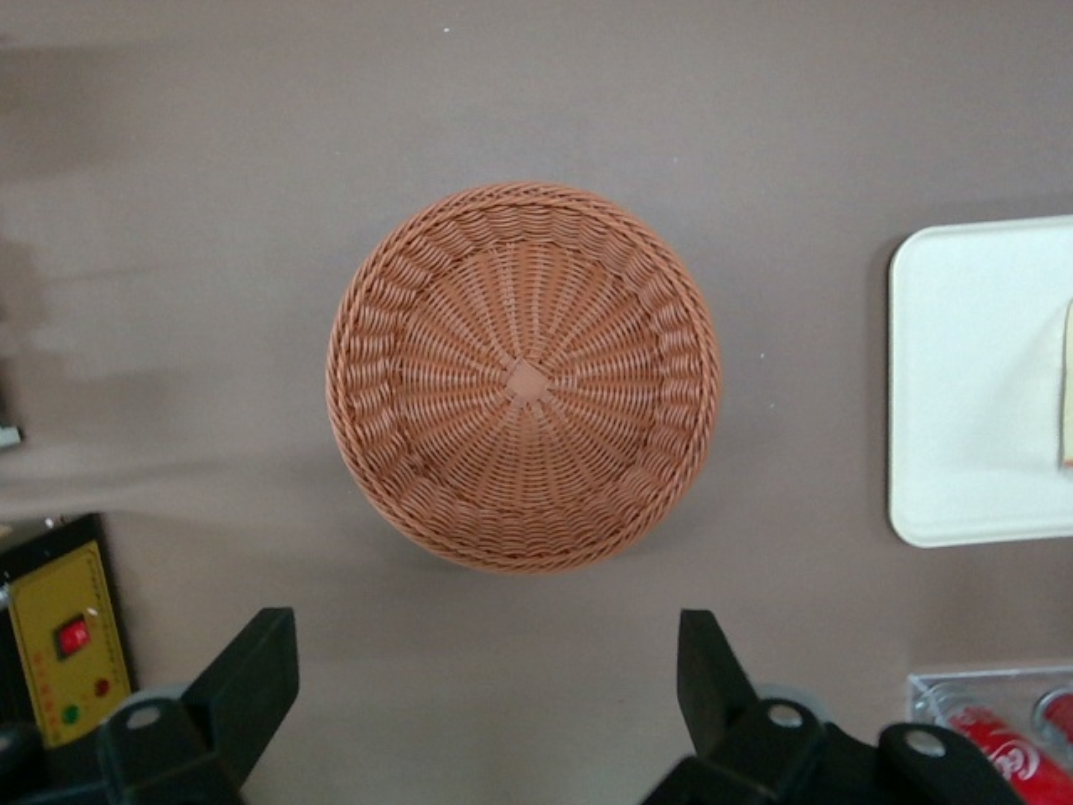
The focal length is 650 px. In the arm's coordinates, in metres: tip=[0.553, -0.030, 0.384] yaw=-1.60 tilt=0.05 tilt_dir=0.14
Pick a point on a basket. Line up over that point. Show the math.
Basket: pixel (523, 351)
Going straight down, the gripper lands at: (527, 421)
Error right in the image ≈ -0.002 m
Error up in the image ≈ 0.056 m
Image right, in the arm's axes = (cos(yaw), sin(yaw)) = (cos(-1.60), sin(-1.60)) = (-0.029, -1.000)
Image up, in the arm's axes = (-sin(yaw), cos(yaw)) = (1.000, -0.029)
Move = error right × image right + error up × image up = -0.002 × (-0.029, -1.000) + 0.056 × (1.000, -0.029) = (0.056, 0.000) m
Goal = tip + move = (0.553, -0.030) + (0.056, 0.000) = (0.609, -0.030) m
Distance to move = √(0.056² + 0.000²) = 0.056 m
Lined up before moving (within 0.02 m)? 0.056 ≥ 0.02, so no
